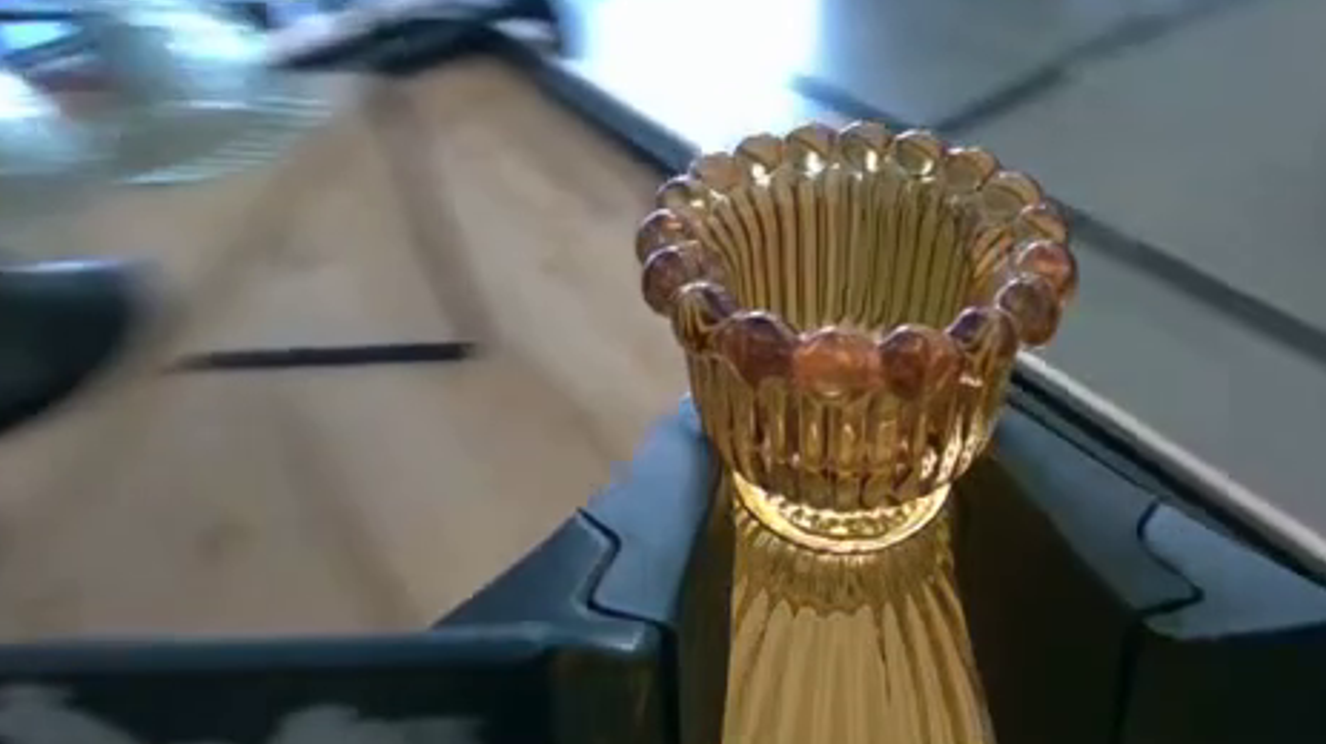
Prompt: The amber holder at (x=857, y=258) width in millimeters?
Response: 40 mm

